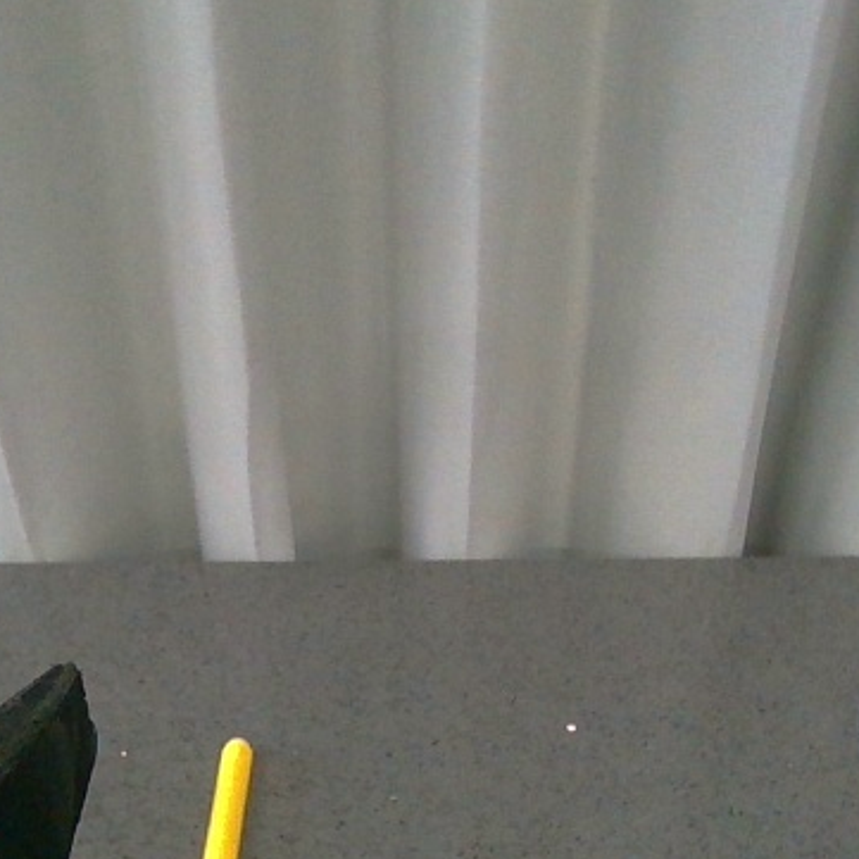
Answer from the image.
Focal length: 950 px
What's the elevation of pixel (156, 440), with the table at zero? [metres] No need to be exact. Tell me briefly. It's 0.07 m up.
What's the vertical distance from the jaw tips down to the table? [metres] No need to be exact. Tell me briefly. I'd estimate 0.29 m.
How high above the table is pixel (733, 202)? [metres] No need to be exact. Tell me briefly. Its height is 0.24 m.
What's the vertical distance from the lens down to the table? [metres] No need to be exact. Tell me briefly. It's 0.36 m up.
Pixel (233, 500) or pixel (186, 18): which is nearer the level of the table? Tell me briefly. Pixel (233, 500) is lower.
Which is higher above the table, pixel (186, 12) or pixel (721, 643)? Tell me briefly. Pixel (186, 12) is higher.
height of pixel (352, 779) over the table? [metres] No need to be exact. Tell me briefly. Its height is 0.00 m.
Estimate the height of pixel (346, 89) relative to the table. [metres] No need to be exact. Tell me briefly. It's 0.30 m up.
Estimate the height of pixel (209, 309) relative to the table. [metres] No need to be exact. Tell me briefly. It's 0.18 m up.
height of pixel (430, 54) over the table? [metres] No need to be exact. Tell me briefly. It's 0.32 m up.
